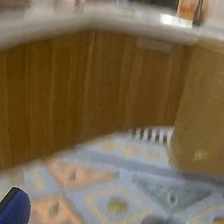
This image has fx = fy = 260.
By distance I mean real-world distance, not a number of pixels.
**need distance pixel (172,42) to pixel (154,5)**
roughly 67.5 cm

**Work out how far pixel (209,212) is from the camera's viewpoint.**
Maybe 23.7 cm.

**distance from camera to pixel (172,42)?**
99.8 cm, roughly.

